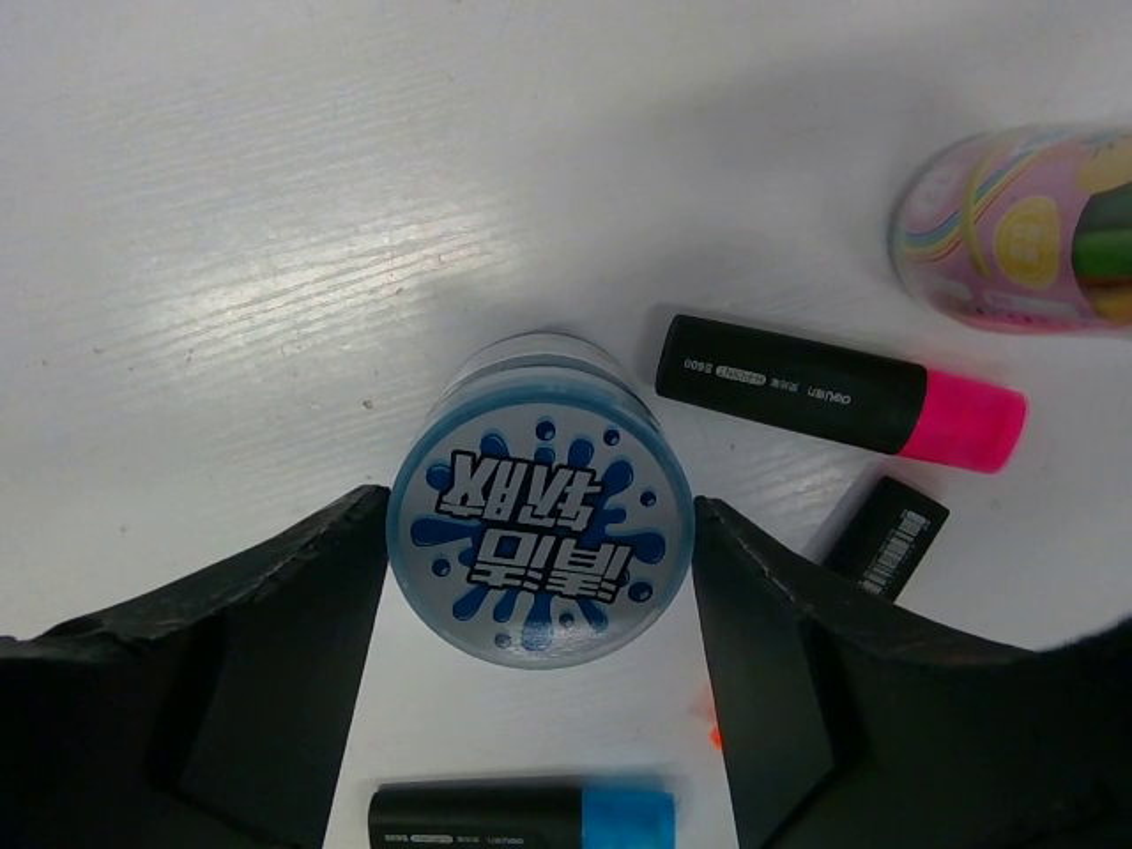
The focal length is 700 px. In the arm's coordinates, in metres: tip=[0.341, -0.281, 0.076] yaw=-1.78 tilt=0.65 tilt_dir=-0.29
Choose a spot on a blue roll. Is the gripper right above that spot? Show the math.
Blue roll: pixel (540, 549)
Spot straight below the gripper: (537, 508)
Error right in the image ≈ 0.000 m
Error up in the image ≈ -0.005 m
Image right, in the arm's axes = (cos(yaw), sin(yaw)) = (cos(-1.78), sin(-1.78)) = (-0.208, -0.978)
Image up, in the arm's axes = (-sin(yaw), cos(yaw)) = (0.978, -0.208)
Move = error right × image right + error up × image up = 0.000 × (-0.208, -0.978) + (-0.005) × (0.978, -0.208) = (-0.005, 0.001) m
Goal = tip + move = (0.341, -0.281) + (-0.005, 0.001) = (0.336, -0.280) m
Distance to move = √((-0.005)² + 0.001²) = 0.005 m
Lined up (within 0.02 m)? 0.005 < 0.02, so yes
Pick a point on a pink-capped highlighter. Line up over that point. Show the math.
Pink-capped highlighter: pixel (841, 393)
Spot straight below the gripper: (537, 508)
Error right in the image ≈ 0.086 m
Error up in the image ≈ 0.016 m
Image right, in the arm's axes = (cos(yaw), sin(yaw)) = (cos(-1.78), sin(-1.78)) = (-0.208, -0.978)
Image up, in the arm's axes = (-sin(yaw), cos(yaw)) = (0.978, -0.208)
Move = error right × image right + error up × image up = 0.086 × (-0.208, -0.978) + 0.016 × (0.978, -0.208) = (-0.002, -0.087) m
Goal = tip + move = (0.341, -0.281) + (-0.002, -0.087) = (0.339, -0.368) m
Distance to move = √((-0.002)² + (-0.087)²) = 0.087 m
Lined up before moving (within 0.02 m)? 0.087 ≥ 0.02, so no
